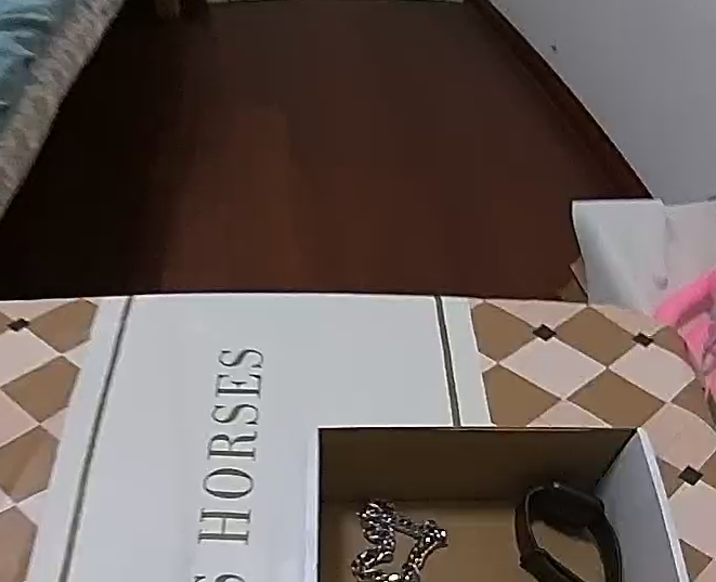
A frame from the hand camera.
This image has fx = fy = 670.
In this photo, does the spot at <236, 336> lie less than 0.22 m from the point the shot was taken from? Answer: Nope.
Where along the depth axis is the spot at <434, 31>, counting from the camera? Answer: 2.13 m.
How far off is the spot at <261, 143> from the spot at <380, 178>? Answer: 0.30 m.
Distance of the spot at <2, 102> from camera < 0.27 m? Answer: Nope.
